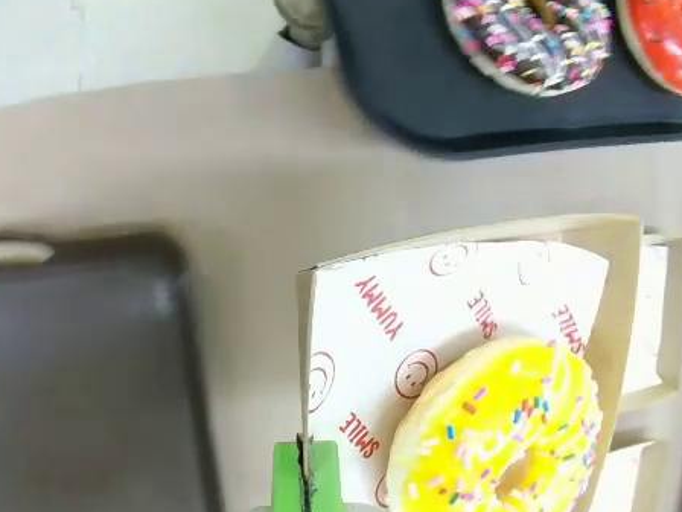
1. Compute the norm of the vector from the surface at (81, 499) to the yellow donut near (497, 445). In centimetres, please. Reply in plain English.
34.4 cm
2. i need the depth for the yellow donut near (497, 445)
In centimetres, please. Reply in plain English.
I'd estimate 17.4 cm.
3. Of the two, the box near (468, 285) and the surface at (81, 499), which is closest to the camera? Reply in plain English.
The box near (468, 285).
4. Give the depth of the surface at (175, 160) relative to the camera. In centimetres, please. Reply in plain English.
About 36.7 cm from the camera.
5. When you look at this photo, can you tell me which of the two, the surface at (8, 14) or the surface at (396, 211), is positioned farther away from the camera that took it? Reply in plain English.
That would be the surface at (8, 14).
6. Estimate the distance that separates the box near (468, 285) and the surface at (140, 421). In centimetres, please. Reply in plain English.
Looks like 30.0 cm.
